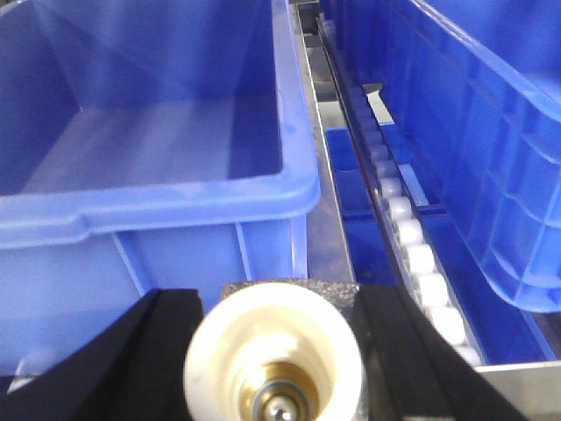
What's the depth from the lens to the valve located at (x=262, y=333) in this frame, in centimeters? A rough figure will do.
10
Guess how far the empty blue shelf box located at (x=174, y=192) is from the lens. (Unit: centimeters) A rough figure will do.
21
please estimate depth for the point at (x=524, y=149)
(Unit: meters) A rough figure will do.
0.28
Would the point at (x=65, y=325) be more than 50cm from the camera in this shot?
no
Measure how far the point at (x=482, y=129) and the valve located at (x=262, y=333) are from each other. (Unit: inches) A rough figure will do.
12
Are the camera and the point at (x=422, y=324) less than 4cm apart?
no
